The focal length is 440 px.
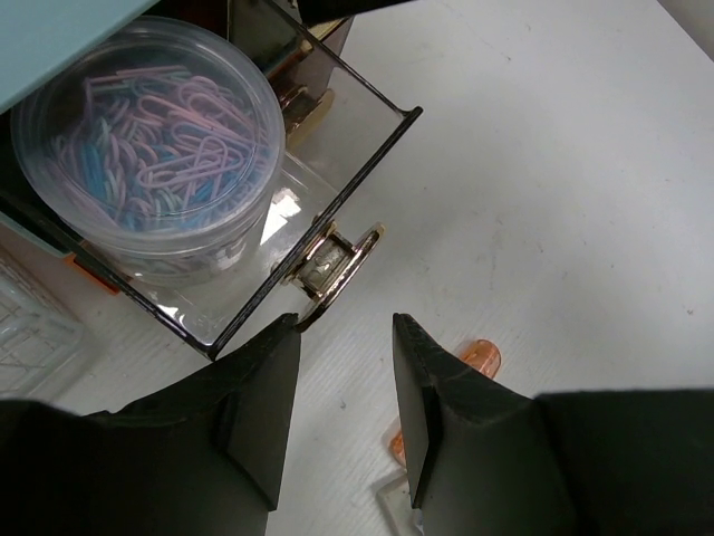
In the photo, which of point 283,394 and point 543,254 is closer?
point 283,394

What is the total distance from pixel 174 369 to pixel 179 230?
0.413ft

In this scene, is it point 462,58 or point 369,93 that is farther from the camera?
point 462,58

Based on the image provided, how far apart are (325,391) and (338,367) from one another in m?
0.014

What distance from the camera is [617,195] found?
1.051ft

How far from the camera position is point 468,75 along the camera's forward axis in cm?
30.4

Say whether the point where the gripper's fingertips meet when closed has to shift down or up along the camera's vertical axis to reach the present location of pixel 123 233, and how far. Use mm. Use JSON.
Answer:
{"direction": "up", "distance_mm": 26}

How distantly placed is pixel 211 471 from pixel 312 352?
17.0 centimetres

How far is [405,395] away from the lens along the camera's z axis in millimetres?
105

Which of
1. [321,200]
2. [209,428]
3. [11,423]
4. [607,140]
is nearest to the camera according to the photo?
[11,423]

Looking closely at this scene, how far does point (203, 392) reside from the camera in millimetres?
82

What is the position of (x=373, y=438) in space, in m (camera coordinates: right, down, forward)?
(0.007, 0.088, 0.233)

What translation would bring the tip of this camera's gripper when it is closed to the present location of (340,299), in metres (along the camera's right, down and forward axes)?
(-0.005, -0.002, 0.095)

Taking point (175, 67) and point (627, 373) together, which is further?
point (627, 373)

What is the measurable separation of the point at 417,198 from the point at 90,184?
195 millimetres

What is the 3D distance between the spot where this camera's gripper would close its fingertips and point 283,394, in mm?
36

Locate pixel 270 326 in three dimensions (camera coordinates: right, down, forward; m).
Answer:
(-0.027, 0.016, 0.130)

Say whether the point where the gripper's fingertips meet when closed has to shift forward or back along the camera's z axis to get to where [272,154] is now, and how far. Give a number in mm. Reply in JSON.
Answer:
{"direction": "back", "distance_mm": 30}

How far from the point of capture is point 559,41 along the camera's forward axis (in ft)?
1.105

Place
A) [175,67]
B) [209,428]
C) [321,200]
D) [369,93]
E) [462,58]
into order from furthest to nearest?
[462,58], [369,93], [321,200], [175,67], [209,428]

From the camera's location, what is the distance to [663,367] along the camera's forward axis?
0.300 meters

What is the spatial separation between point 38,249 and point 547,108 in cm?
33.0

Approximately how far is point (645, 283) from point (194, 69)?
32.2 cm

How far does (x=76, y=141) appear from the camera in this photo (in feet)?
0.353

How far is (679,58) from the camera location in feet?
1.231

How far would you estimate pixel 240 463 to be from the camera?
7.9cm

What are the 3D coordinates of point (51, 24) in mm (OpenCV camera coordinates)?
(-61, -49, 86)
